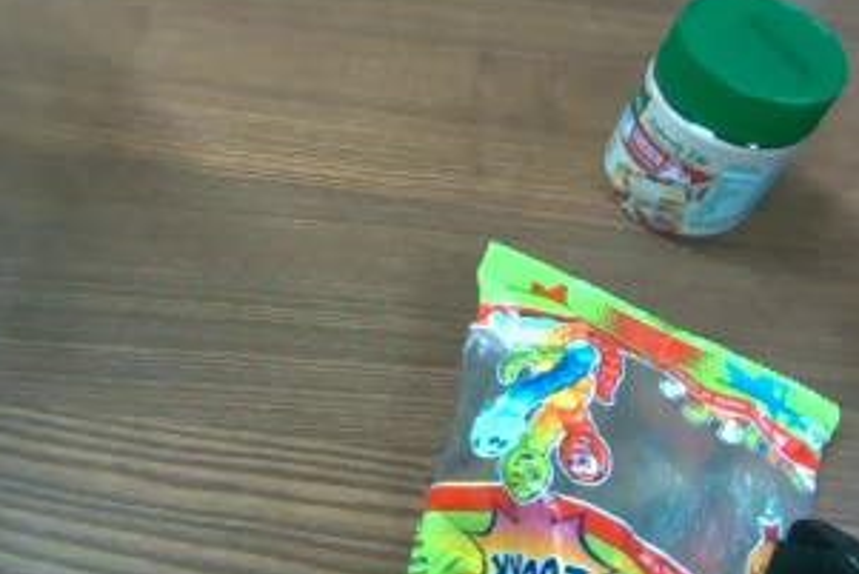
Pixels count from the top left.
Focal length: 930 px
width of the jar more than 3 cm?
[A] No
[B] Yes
[B] Yes
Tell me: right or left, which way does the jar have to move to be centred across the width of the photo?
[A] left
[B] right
[A] left
